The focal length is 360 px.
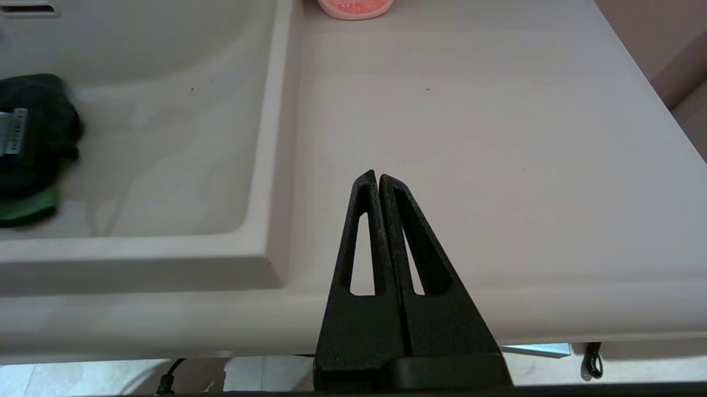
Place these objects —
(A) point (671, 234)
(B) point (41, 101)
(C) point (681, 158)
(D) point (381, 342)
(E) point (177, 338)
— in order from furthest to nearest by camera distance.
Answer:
(B) point (41, 101) → (C) point (681, 158) → (A) point (671, 234) → (E) point (177, 338) → (D) point (381, 342)

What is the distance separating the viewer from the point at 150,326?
23.2cm

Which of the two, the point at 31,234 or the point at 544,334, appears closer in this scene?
the point at 544,334

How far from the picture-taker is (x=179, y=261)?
0.209 meters

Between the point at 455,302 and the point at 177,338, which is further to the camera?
the point at 177,338

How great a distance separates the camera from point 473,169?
0.991 feet

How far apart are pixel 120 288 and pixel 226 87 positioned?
0.246m

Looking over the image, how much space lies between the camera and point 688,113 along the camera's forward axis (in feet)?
2.291

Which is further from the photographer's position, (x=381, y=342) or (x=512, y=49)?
(x=512, y=49)

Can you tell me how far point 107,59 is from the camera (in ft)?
1.374

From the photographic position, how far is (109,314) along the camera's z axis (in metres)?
0.235

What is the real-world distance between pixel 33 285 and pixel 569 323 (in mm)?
354

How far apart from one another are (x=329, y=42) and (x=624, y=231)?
1.102 ft

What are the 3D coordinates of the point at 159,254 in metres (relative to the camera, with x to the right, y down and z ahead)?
(-0.113, 0.031, 0.205)

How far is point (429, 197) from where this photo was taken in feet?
0.944

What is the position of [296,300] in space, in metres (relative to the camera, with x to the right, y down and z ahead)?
(-0.038, 0.067, 0.238)

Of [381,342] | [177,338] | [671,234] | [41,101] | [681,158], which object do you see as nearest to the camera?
[381,342]

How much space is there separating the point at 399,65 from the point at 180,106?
25.3 cm

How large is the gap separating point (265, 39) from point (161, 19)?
0.468 feet

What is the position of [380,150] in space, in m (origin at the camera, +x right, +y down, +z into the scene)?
(0.023, -0.045, 0.316)

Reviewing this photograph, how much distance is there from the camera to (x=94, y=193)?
0.351 m

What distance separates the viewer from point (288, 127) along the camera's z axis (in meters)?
0.297

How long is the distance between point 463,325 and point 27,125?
447 mm
